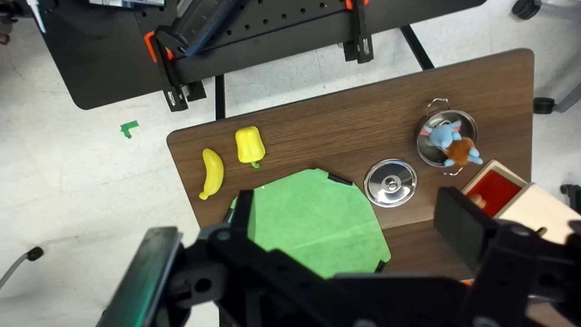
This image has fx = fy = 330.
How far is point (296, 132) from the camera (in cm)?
57.7
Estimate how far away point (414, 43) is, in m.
1.045
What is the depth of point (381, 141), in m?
0.579
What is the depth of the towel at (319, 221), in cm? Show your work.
True size ≈ 29.3 cm
Opposite edges: (254, 190), (390, 255)
Size in the image = √((390 − 254)² + (255 − 190)²) = 151 px
Depth = focal length × true size ÷ size in the image = 330 × 29.3 ÷ 151 = 64.0 cm
